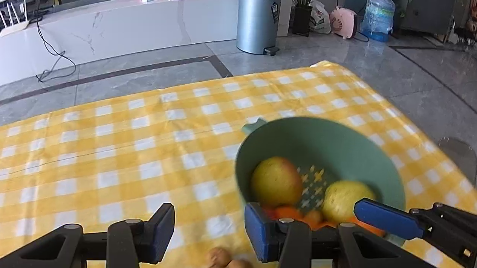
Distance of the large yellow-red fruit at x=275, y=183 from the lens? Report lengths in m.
Depth: 0.303 m.
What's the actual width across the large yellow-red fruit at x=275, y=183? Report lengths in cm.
About 5.9 cm across.
